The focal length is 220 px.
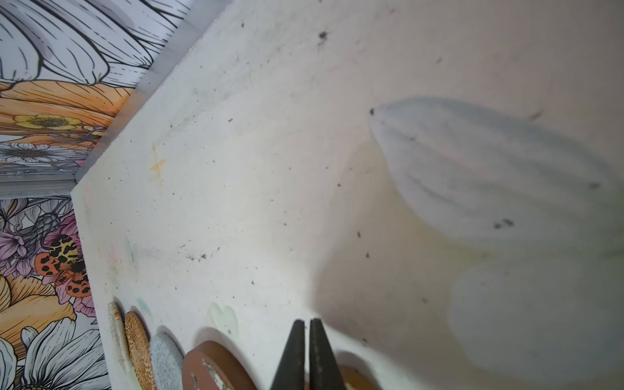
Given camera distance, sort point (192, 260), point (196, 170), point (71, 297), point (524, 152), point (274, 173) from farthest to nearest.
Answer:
point (71, 297)
point (192, 260)
point (196, 170)
point (274, 173)
point (524, 152)

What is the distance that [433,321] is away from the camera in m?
0.073

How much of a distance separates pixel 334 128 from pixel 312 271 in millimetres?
59

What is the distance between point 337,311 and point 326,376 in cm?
3.4

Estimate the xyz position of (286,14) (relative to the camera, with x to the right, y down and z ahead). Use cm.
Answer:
(-0.8, -7.5, 9.2)

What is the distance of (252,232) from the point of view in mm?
124

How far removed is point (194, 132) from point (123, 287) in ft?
0.994

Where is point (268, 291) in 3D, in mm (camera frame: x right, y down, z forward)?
(-21, 44, 122)

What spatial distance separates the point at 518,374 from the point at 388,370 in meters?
0.040

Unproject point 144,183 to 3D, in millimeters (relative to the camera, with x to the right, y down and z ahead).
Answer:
(-160, -21, 217)

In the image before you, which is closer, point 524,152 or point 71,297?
point 524,152

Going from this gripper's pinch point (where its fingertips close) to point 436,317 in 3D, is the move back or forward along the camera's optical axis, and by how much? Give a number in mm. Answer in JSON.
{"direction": "back", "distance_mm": 22}

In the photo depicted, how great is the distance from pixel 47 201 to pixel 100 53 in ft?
1.869

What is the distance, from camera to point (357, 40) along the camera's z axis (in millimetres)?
76

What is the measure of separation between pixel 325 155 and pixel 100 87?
0.286m

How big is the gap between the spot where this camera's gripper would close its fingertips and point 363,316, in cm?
2.7

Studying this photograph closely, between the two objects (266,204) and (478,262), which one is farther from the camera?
(266,204)

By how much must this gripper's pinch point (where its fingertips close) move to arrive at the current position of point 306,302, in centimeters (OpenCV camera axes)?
(0.1, -0.7, 1.2)

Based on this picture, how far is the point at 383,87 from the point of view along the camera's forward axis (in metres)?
0.073

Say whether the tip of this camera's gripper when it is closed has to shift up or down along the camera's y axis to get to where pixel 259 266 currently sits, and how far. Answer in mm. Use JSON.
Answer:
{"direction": "up", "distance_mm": 18}

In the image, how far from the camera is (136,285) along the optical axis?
0.919ft

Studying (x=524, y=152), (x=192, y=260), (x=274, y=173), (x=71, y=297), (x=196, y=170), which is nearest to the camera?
(x=524, y=152)

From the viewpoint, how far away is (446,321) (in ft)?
0.232

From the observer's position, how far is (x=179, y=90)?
0.497 ft

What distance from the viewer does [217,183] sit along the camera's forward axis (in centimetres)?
13.9

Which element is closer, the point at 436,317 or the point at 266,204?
the point at 436,317

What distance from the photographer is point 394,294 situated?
0.080 meters
